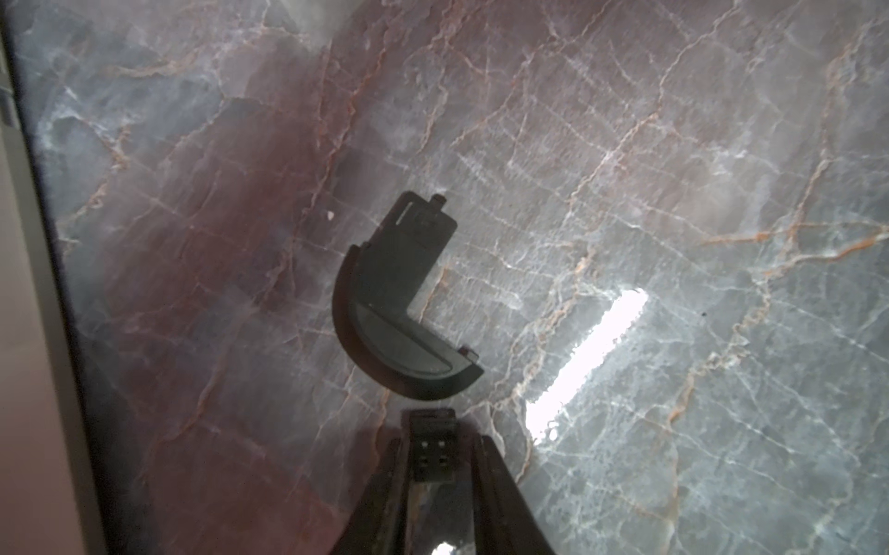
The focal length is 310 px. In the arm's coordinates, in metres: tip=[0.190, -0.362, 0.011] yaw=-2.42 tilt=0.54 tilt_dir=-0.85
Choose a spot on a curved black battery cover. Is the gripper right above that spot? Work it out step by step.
Curved black battery cover: at (403, 355)
Spot straight below the gripper: (441, 451)
Error right in the image ~ -0.011 m
Error up in the image ~ 0.028 m
Image right, in the arm's axes = (cos(yaw), sin(yaw)) = (cos(-2.42), sin(-2.42)) = (-0.751, -0.661)
Image up, in the arm's axes = (-sin(yaw), cos(yaw)) = (0.661, -0.751)
Move = error right * image right + error up * image up = -0.011 * (-0.751, -0.661) + 0.028 * (0.661, -0.751) = (0.027, -0.014) m
Goal = tip + move = (0.190, -0.362) + (0.027, -0.014) = (0.217, -0.376) m
Distance to move = sqrt(0.027**2 + (-0.014)**2) = 0.030 m
Lined up (within 0.02 m)? 0.030 >= 0.02, so no
